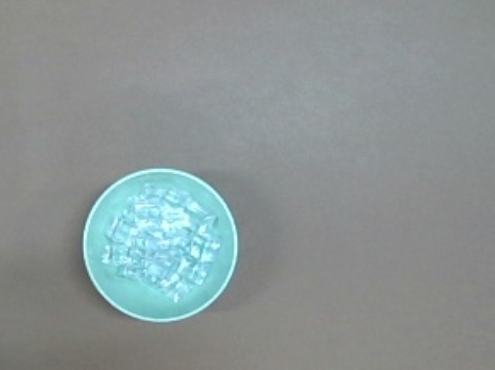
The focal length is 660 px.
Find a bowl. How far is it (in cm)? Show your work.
Pixel: (133, 297)
Endpoints: (84, 245), (238, 245)
Size in pixels = 238 - 84 = 154 px
True size ~ 13.5 cm
Depth = focal length * true size / size in pixels = 660 * 13.5 / 154 = 57.9 cm
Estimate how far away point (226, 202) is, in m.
0.618
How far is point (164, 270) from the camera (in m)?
0.599
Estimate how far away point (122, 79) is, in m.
0.600
